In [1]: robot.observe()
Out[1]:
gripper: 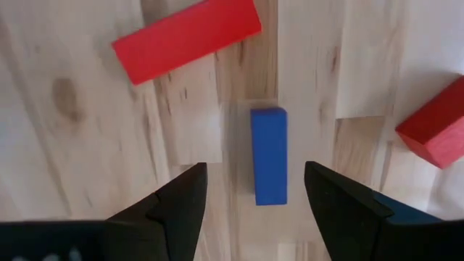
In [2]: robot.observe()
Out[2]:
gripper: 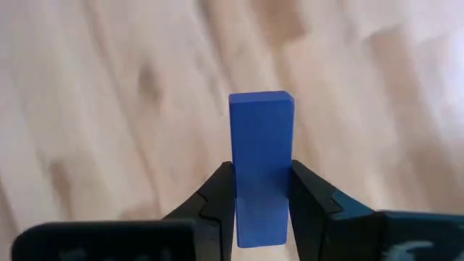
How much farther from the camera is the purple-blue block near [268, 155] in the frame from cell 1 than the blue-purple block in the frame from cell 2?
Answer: 7.9 cm
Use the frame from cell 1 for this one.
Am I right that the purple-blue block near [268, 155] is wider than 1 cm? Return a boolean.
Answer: True
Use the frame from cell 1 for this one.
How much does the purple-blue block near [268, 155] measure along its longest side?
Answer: About 7.6 cm
